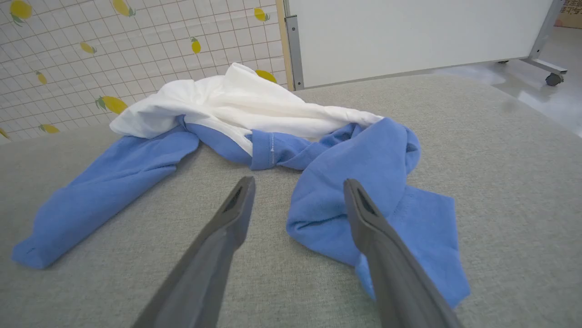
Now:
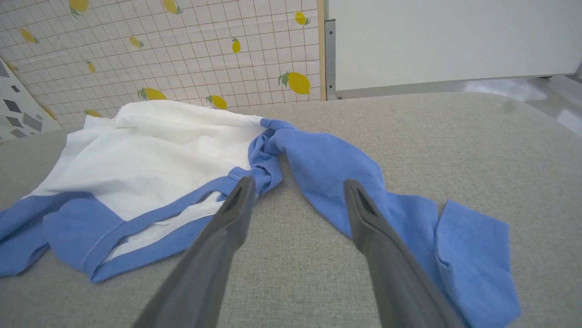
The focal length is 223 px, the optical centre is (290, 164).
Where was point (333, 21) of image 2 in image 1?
[295, 17]
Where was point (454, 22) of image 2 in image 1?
[412, 13]
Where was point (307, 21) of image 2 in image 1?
[267, 17]
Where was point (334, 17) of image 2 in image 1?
[295, 13]
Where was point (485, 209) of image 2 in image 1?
[438, 182]
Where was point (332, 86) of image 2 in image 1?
[300, 83]
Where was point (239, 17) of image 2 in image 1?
[196, 16]
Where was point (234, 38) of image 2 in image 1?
[193, 38]
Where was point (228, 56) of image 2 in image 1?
[189, 57]
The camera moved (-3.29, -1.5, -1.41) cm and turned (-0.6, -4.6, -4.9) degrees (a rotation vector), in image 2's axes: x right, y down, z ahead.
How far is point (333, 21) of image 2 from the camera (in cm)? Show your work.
In image 1: (295, 17)
Lens distortion: small
Without the rotation = (295, 17) rotated by (0.6, 4.6, 4.9) degrees = (326, 14)
Parallax in x = 326 - 333 = -7 px, too small to triangulate
Estimated depth ≈ 84.8 cm
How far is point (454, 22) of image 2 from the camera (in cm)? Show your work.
In image 1: (412, 13)
Lens distortion: too large to triangulate
Estimated depth ≈ 84.1 cm
